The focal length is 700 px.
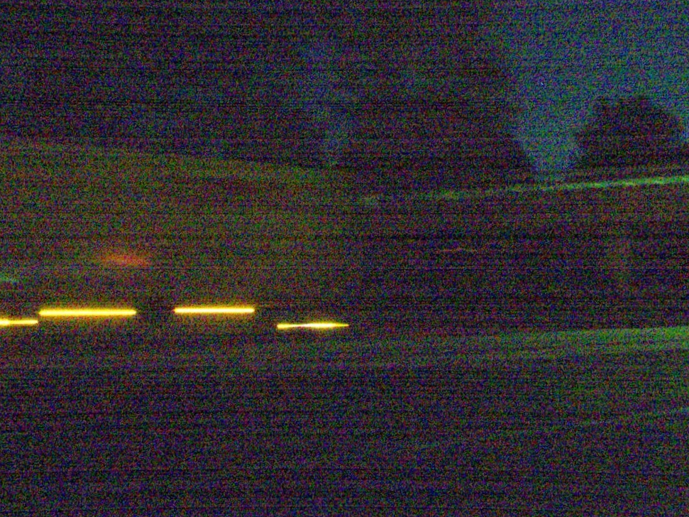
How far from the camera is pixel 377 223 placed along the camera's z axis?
16.5 m

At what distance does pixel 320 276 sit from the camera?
15643mm

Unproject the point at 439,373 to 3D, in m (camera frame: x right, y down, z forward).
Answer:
(1.07, 1.24, 7.95)

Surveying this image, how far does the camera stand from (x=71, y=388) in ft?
17.8

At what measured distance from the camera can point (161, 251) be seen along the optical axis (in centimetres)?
1365

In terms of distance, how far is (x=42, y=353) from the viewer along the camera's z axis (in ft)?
17.3

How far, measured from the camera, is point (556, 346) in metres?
8.44

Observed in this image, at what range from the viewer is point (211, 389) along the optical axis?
6189 millimetres

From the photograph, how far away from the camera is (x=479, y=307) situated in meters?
26.4

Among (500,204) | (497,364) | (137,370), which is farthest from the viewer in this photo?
(500,204)

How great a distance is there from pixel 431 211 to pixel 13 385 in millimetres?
32280

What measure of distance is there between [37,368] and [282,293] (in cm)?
988

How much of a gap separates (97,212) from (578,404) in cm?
926

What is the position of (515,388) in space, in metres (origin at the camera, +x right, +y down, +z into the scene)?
(1.87, 1.38, 7.79)

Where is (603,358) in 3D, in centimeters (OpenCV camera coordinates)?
(358, 133, 988)

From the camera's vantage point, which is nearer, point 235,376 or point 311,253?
point 235,376

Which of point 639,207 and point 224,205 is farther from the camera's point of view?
point 639,207

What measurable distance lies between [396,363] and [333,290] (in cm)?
871

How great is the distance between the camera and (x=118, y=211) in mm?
13199

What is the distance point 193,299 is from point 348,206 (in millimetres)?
4237

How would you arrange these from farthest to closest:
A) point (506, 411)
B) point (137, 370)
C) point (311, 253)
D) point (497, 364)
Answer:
point (311, 253), point (497, 364), point (506, 411), point (137, 370)

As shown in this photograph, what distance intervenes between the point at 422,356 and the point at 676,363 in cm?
403
